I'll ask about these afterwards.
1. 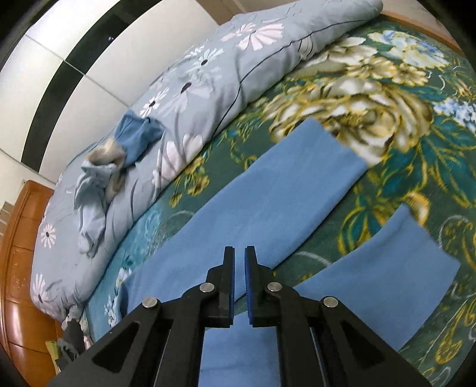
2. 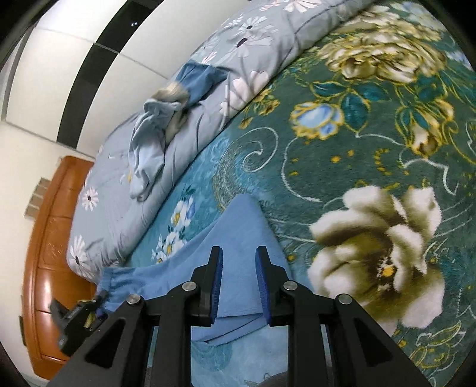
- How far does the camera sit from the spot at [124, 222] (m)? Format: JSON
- {"value_m": 0.559}
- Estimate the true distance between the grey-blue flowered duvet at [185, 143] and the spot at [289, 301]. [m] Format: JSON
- {"value_m": 0.398}
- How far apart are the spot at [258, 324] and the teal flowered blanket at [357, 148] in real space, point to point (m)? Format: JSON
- {"value_m": 0.241}
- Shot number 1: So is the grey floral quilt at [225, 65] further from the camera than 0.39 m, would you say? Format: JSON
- {"value": false}
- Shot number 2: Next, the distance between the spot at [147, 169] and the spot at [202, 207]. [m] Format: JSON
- {"value_m": 0.195}
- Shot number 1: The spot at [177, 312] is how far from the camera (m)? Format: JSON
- {"value_m": 0.061}
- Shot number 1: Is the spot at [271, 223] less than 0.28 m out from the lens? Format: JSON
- {"value": true}
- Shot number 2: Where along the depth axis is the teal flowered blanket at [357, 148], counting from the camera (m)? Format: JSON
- {"value_m": 0.171}
